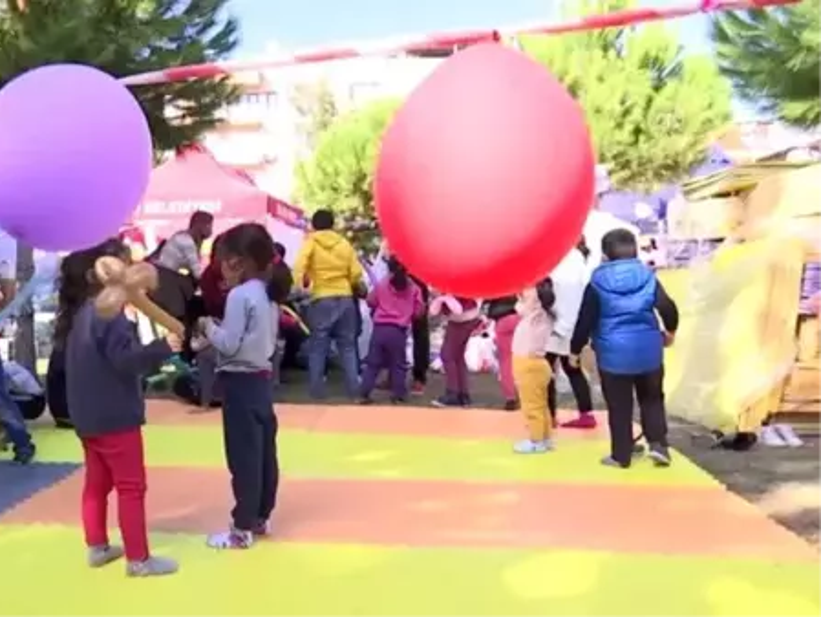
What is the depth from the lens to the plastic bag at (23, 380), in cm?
842.2
